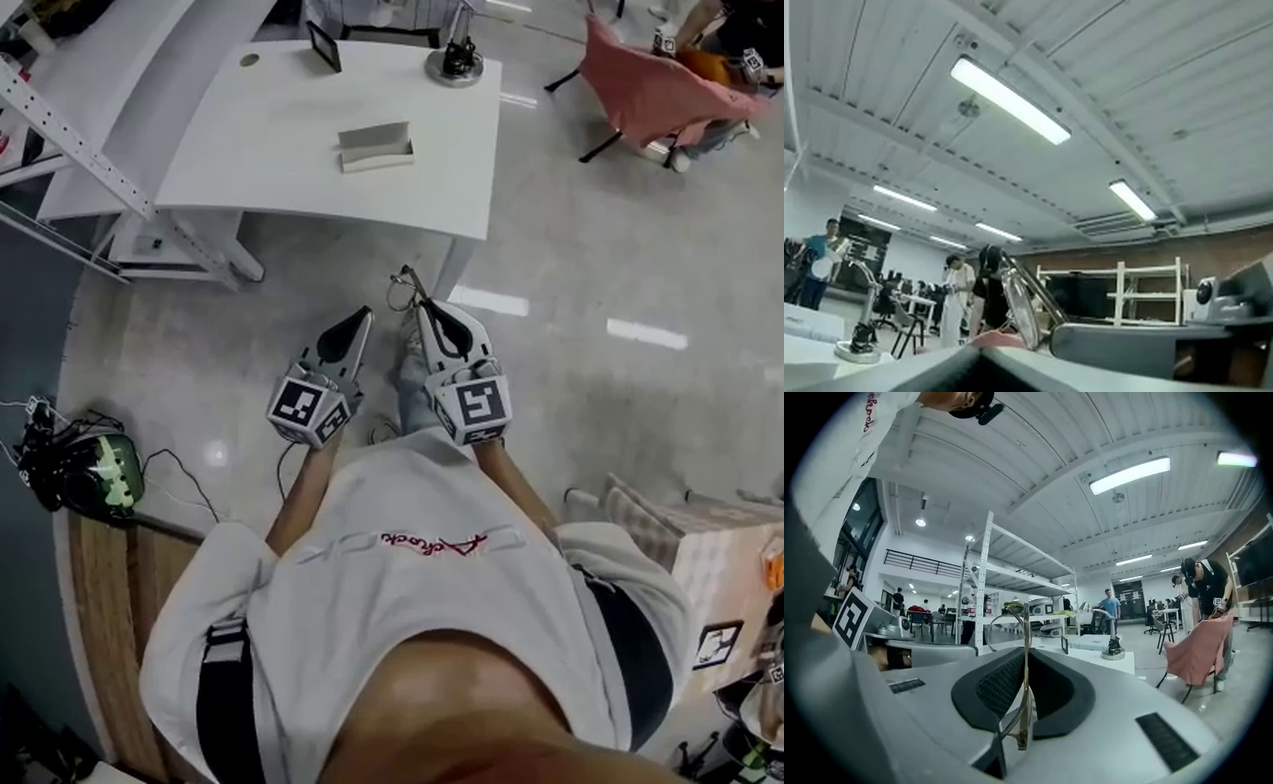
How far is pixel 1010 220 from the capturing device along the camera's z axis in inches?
213.03

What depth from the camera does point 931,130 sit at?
2.922 meters

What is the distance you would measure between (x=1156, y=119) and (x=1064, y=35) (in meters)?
1.299

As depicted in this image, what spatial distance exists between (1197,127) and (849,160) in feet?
16.717

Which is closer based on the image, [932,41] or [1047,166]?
[932,41]

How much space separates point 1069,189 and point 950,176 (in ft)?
6.423

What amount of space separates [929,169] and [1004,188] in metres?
1.270

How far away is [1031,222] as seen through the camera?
17.771 feet

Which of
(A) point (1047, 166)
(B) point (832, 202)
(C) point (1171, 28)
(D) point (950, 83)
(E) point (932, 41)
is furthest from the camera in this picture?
(B) point (832, 202)

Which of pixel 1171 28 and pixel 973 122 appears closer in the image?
pixel 1171 28

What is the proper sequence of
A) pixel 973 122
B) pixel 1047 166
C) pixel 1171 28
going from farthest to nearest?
pixel 1047 166 → pixel 973 122 → pixel 1171 28

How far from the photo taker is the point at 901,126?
2.837m

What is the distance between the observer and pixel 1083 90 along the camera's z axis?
222.1 centimetres

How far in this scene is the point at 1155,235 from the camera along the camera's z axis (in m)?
4.528

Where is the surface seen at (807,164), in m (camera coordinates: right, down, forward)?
(-4.020, -0.681, 3.432)

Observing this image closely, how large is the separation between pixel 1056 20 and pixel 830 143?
12.480 feet

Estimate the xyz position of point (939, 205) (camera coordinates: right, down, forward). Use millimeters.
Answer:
(-1776, 179, 4674)

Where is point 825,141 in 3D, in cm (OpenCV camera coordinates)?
(-322.0, -98.9, 312.4)

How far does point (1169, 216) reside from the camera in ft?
13.691

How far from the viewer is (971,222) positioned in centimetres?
498.7

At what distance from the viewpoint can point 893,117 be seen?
2.708 m

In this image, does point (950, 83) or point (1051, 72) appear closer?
point (1051, 72)

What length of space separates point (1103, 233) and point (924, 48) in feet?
13.947
